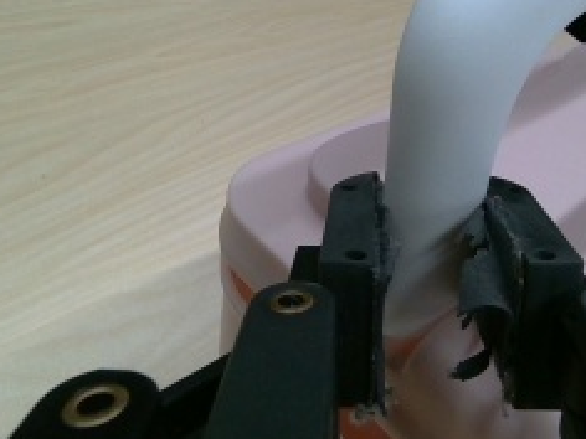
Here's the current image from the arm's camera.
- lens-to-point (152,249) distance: 12.3 in.
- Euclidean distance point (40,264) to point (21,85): 5.4 in.
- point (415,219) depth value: 3.7 in.
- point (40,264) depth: 11.8 in.
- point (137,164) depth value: 13.7 in.
